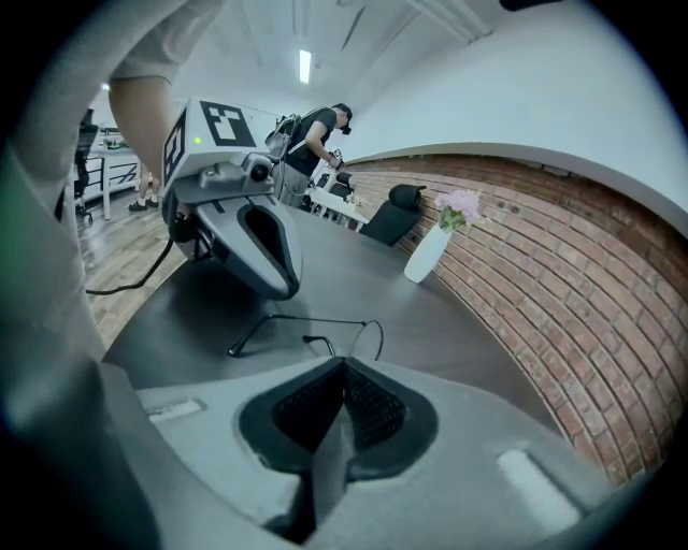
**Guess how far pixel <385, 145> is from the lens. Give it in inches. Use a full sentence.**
Seen from the camera, pixel <385, 145> lies at a depth of 54.8 in.

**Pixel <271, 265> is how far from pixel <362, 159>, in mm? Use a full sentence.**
In the real scene, pixel <362, 159> and pixel <271, 265> are separated by 2577 mm, point to point.

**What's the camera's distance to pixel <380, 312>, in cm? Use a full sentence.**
In camera coordinates, pixel <380, 312> has a depth of 26.9 cm.

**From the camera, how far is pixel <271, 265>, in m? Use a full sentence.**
Seen from the camera, pixel <271, 265> lies at a depth of 0.128 m.

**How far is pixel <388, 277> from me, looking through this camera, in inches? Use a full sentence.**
The camera is separated from pixel <388, 277> by 16.8 in.

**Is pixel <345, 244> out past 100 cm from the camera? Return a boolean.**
False

